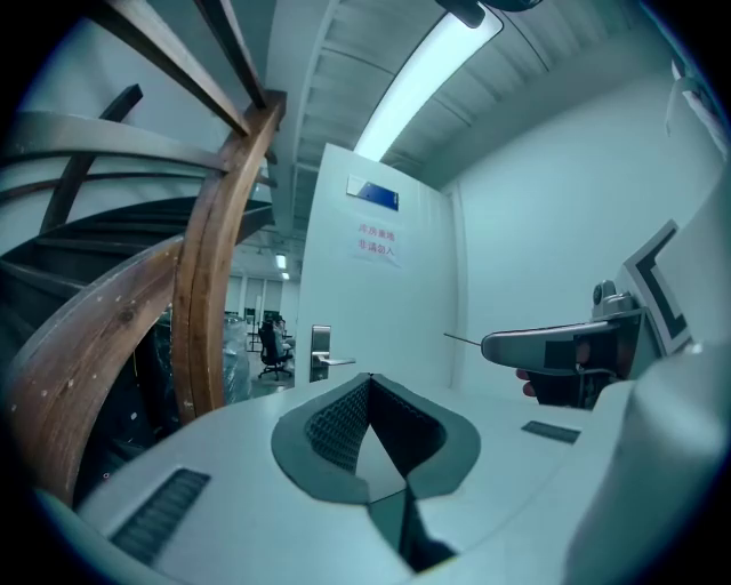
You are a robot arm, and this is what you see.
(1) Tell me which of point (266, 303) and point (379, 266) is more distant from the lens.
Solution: point (266, 303)
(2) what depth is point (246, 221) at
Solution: around 101.7 cm
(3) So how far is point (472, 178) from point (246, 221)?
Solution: around 152.1 cm
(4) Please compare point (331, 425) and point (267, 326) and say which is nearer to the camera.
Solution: point (331, 425)
